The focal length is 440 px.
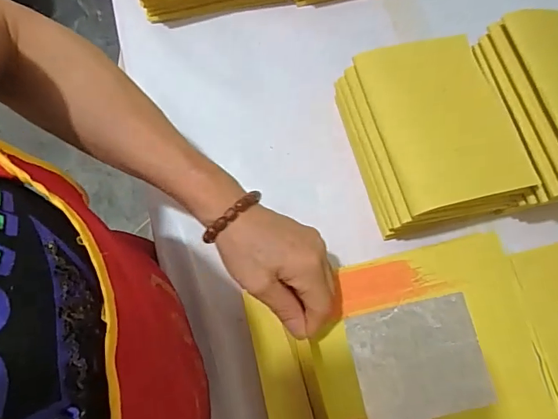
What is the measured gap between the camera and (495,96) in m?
0.40

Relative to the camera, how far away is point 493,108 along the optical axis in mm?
391

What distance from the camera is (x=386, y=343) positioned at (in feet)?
1.20

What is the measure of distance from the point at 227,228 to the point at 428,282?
0.611ft

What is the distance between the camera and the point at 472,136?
0.39 meters

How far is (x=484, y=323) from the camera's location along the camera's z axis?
0.38 m

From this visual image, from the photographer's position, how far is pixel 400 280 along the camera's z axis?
1.240 ft

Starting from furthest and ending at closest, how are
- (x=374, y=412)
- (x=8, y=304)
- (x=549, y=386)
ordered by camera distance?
(x=549, y=386) → (x=374, y=412) → (x=8, y=304)

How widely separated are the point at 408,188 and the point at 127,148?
22.5 cm

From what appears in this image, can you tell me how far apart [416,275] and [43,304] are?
0.30 m

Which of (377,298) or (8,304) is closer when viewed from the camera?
(8,304)

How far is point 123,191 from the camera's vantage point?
42.5 cm

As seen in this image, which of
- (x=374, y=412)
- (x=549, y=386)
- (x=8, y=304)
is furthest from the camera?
(x=549, y=386)

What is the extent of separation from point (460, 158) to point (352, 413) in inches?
9.04

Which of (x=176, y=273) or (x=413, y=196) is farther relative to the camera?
(x=176, y=273)

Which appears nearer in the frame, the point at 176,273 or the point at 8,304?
the point at 8,304

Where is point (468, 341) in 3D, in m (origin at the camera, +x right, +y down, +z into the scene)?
(0.157, 0.109, 0.365)

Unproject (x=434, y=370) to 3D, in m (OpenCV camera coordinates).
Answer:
(0.127, 0.132, 0.360)

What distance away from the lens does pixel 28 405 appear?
14.2 centimetres

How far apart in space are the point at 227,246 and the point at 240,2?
32.5cm

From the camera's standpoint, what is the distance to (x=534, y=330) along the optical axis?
15.75 inches

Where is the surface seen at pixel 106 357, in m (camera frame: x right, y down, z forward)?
(-0.064, 0.054, 0.162)

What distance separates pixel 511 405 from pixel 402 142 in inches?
9.27
